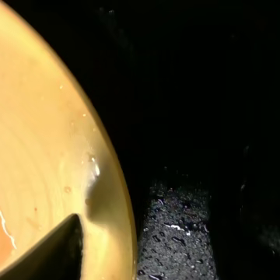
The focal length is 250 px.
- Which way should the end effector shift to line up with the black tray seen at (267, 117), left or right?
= right
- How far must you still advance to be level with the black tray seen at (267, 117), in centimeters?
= 0.6
